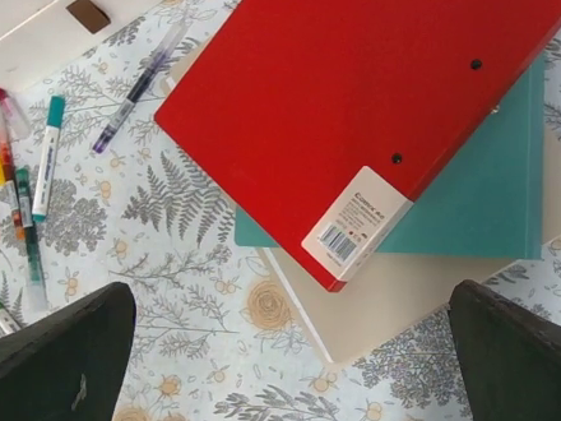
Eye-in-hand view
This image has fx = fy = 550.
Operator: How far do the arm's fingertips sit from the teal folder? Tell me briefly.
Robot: Estimated at 283 mm.
